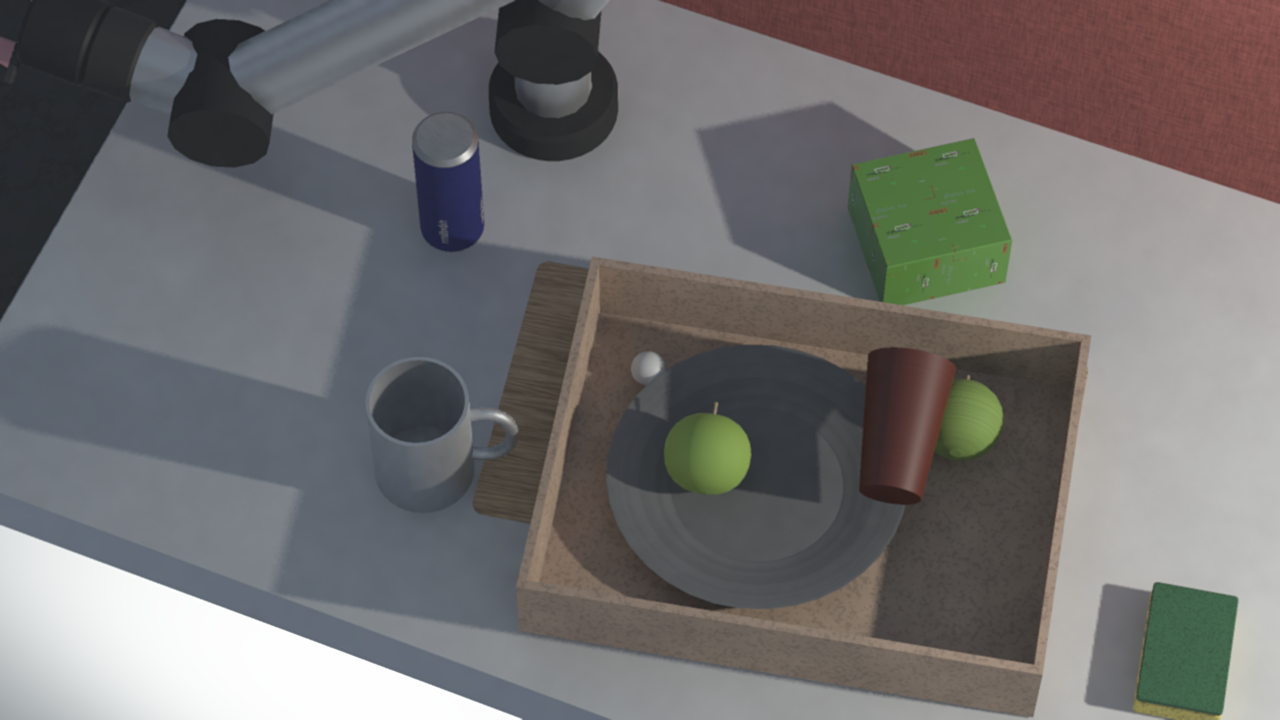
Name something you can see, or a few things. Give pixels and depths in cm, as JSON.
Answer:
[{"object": "plate", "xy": [783, 492], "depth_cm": 282.7}, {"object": "can", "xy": [448, 181], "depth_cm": 286.0}]

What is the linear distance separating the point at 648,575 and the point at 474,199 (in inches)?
13.58

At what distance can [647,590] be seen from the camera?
279.0 centimetres

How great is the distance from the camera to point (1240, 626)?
2780 millimetres

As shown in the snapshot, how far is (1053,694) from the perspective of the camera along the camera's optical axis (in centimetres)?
275.0

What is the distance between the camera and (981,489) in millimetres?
2836

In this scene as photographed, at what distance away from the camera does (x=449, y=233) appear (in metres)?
2.926

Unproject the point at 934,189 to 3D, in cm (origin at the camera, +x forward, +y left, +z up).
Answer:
(290.8, -23.8, 13.8)

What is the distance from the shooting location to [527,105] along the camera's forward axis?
2978 millimetres

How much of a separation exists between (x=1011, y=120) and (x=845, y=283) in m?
0.216

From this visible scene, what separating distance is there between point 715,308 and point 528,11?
28.0 centimetres

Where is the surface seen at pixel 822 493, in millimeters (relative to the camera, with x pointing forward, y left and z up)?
(2826, -144, -105)

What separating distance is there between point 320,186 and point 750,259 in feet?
1.193

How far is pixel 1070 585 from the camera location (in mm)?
2798

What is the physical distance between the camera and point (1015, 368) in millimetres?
2874

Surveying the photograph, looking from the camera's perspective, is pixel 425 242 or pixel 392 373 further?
pixel 425 242
